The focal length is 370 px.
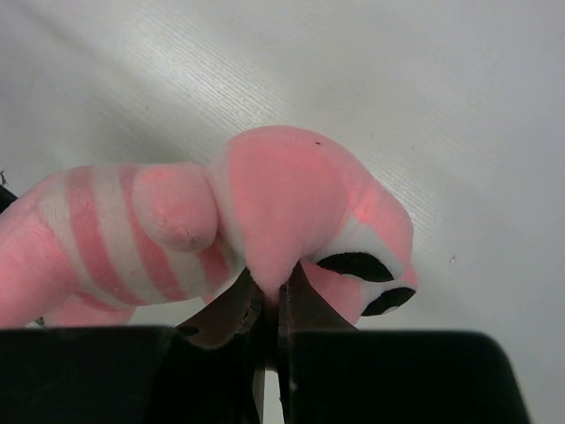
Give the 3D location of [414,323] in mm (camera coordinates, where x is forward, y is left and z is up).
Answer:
(288, -104, -88)

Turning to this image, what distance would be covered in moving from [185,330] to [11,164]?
0.319 meters

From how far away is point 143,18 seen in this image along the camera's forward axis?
11.61 inches

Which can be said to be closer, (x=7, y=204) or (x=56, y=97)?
(x=7, y=204)

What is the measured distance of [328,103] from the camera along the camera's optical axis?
0.287 m

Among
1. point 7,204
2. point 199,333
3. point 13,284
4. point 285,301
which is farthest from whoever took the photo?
point 7,204

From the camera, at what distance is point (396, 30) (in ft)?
0.919

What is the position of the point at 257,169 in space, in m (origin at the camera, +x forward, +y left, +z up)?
(0.122, 0.008, 0.014)

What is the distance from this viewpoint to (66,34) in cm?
30.0

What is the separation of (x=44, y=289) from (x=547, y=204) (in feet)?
1.063

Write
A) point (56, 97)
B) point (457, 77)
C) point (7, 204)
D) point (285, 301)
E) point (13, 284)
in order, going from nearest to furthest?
point (285, 301)
point (13, 284)
point (7, 204)
point (457, 77)
point (56, 97)

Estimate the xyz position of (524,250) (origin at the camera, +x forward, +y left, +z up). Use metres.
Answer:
(0.280, -0.187, -0.030)

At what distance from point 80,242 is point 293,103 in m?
0.203

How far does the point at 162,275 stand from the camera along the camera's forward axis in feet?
0.455

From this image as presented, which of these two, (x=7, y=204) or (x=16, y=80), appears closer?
(x=7, y=204)

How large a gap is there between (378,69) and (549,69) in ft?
0.420

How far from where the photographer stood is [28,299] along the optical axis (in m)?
0.124

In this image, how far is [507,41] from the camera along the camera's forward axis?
0.274m

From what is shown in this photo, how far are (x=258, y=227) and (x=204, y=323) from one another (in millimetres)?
39

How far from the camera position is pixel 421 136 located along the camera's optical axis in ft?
0.926

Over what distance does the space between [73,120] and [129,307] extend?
0.717 ft

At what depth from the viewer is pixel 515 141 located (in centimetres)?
27.7

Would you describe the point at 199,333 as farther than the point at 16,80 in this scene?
No
